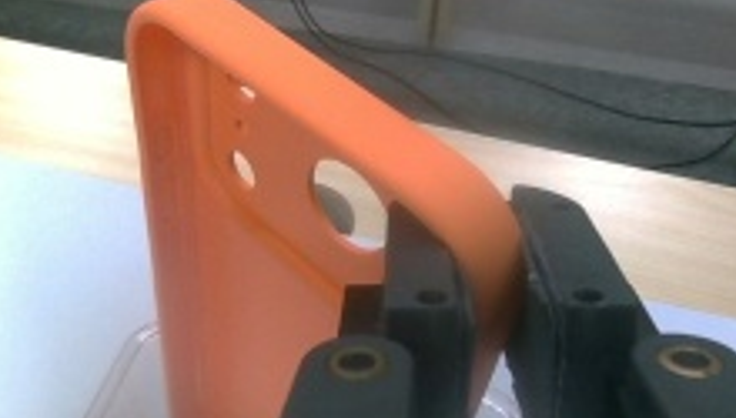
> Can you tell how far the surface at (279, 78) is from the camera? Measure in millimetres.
Approx. 95 millimetres
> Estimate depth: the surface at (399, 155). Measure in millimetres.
Approx. 91 millimetres
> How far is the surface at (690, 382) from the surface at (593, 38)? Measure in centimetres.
Approx. 170 centimetres
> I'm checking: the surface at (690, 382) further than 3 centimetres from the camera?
Yes
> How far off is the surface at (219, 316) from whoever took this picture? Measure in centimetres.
Approx. 16 centimetres
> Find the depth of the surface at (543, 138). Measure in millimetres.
Approx. 1433 millimetres
